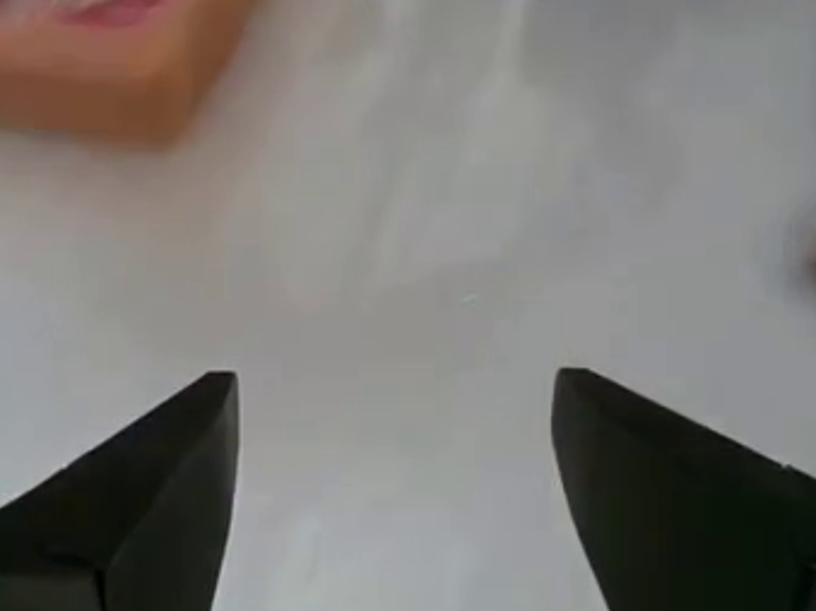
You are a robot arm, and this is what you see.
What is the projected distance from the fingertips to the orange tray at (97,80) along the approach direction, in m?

0.208 m

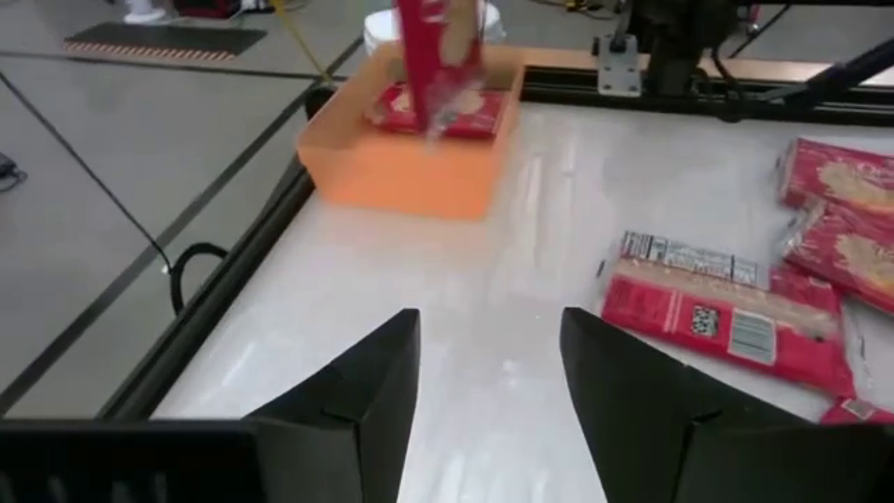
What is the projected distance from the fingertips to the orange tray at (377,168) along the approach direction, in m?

0.309 m

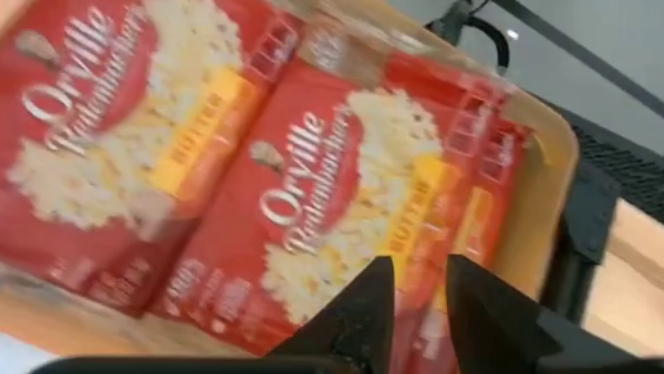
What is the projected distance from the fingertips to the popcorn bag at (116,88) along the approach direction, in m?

0.072 m

